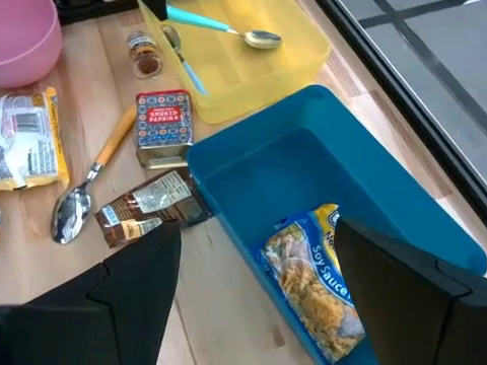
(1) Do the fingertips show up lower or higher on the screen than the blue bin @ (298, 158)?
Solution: Lower
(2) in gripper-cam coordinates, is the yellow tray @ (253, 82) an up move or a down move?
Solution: Up
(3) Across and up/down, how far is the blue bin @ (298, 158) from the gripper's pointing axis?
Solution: 0.069 meters right / 0.064 meters down
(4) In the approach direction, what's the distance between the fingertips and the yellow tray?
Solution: 0.319 meters
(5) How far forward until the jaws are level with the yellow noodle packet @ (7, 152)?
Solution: 0.242 meters
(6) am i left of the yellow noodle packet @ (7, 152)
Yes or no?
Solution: No
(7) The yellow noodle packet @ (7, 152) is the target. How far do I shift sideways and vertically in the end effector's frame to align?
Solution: 0.253 meters left / 0.040 meters down
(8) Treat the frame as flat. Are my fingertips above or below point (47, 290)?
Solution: Above
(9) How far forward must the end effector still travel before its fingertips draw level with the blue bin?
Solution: 0.300 meters
